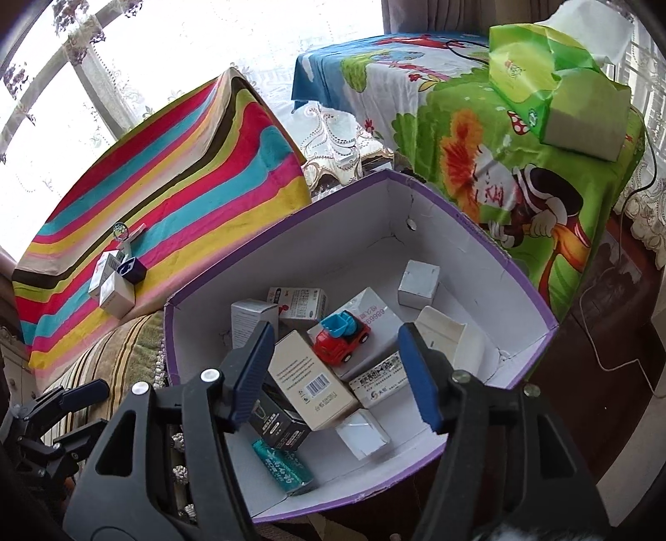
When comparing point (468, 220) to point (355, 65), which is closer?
point (468, 220)

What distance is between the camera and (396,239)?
354 mm

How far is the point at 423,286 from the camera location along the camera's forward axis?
0.887 ft

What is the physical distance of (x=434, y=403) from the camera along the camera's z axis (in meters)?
0.07

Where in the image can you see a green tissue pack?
(554, 79)

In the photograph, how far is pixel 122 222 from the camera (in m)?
0.42

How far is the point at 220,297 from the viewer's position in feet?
0.91

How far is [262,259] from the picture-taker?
0.898 feet

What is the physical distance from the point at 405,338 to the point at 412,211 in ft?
0.69

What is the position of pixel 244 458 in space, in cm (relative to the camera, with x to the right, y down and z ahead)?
(-9.3, 20.1, 18.7)

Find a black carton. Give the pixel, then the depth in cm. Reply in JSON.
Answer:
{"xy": [279, 420], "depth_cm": 19.8}

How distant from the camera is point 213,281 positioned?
25.6cm

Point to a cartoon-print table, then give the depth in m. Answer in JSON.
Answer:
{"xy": [520, 167], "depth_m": 0.170}

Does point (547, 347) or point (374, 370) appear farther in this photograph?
point (374, 370)

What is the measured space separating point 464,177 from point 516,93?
0.12 metres

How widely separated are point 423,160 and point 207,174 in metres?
0.36

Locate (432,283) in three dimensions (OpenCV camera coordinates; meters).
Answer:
(0.105, 0.027, 0.270)

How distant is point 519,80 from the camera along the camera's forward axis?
125 millimetres

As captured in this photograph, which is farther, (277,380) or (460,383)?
(277,380)

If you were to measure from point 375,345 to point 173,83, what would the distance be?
2.687 ft
